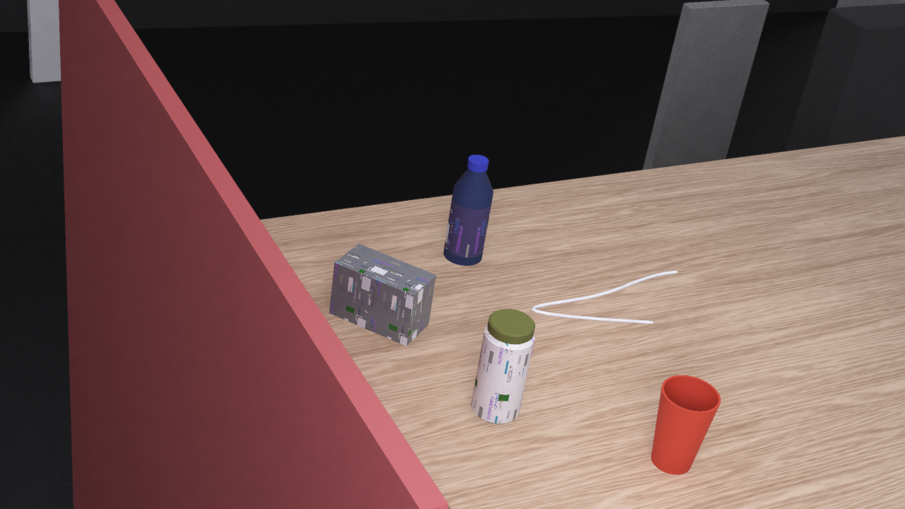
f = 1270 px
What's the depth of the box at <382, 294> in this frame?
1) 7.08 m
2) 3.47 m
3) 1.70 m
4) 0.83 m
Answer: 3
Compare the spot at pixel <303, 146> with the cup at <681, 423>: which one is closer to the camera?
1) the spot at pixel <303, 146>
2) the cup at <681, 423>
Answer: 2
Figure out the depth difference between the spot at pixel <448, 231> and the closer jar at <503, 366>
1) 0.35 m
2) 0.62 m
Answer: 1
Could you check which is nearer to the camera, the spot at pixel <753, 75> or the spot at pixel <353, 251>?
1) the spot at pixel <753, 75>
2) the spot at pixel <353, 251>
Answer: 2
